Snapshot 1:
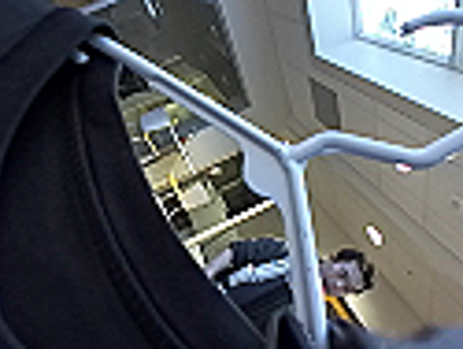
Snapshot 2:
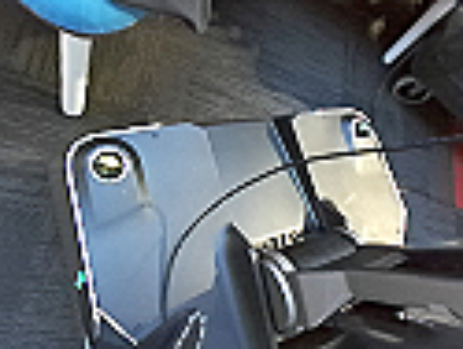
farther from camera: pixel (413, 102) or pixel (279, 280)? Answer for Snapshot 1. Between pixel (279, 280) and pixel (413, 102), the one that lies farther from the camera is pixel (413, 102).
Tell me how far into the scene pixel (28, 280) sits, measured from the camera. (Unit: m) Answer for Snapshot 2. The picture puts pixel (28, 280) at a depth of 0.66m.
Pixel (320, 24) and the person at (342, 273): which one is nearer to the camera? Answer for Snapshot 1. In the comparison between pixel (320, 24) and the person at (342, 273), the closer to the camera is the person at (342, 273).
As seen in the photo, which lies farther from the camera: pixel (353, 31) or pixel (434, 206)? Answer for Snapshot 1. Looking at pixel (353, 31) and pixel (434, 206), the one further back is pixel (353, 31).
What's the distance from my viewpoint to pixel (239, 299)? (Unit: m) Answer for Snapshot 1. The camera is separated from pixel (239, 299) by 1.32m.
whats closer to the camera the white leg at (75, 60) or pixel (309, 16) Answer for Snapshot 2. From the camera's viewpoint, the closer of the white leg at (75, 60) and pixel (309, 16) is the white leg at (75, 60).
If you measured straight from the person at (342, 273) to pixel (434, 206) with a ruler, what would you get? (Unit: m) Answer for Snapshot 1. Between the person at (342, 273) and pixel (434, 206), the distance is 1.56m.
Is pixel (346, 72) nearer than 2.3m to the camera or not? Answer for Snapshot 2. yes
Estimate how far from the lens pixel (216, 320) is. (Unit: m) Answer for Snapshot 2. The distance between the camera and pixel (216, 320) comes out to 0.50m.
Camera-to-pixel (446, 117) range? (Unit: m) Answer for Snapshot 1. From where the picture was taken, pixel (446, 117) is about 2.24m away.
